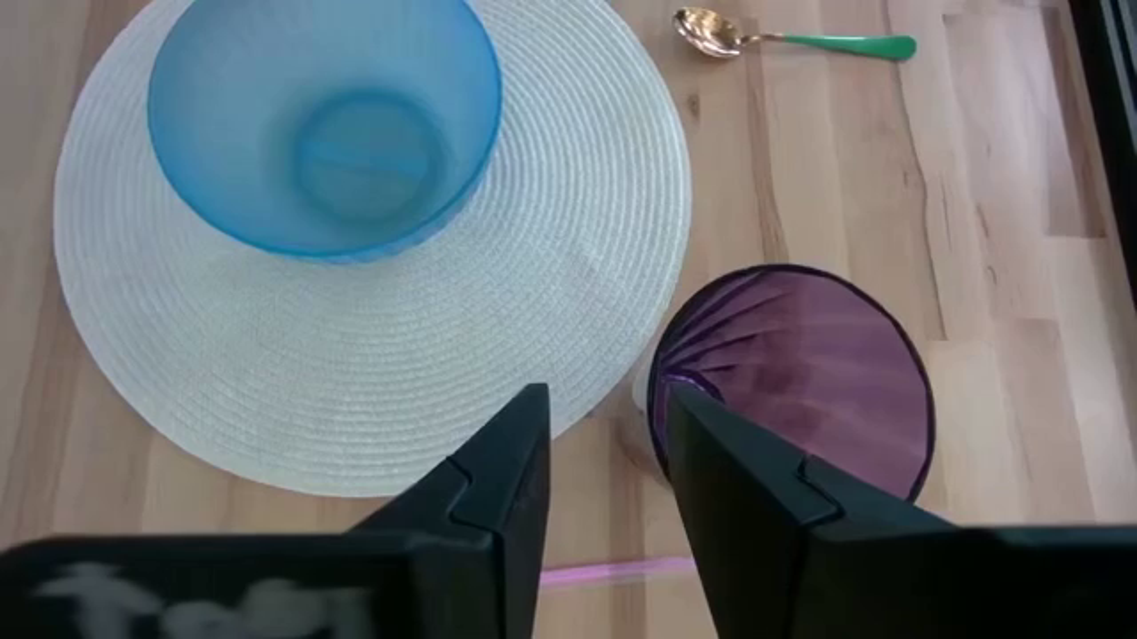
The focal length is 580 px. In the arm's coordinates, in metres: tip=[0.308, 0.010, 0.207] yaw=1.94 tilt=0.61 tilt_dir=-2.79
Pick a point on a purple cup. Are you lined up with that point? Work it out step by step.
Purple cup: at (793, 371)
Where the gripper would land if lowered vertically: (578, 447)
Error right in the image ≈ 0.070 m
Error up in the image ≈ 0.022 m
Image right, in the arm's axes = (cos(yaw), sin(yaw)) = (cos(1.94), sin(1.94)) = (-0.361, 0.933)
Image up, in the arm's axes = (-sin(yaw), cos(yaw)) = (-0.933, -0.361)
Move = error right × image right + error up × image up = 0.070 × (-0.361, 0.933) + 0.022 × (-0.933, -0.361) = (-0.046, 0.057) m
Goal = tip + move = (0.308, 0.010) + (-0.046, 0.057) = (0.262, 0.067) m
Distance to move = √((-0.046)² + 0.057²) = 0.073 m
Lined up (within 0.02 m)? 0.073 ≥ 0.02, so no
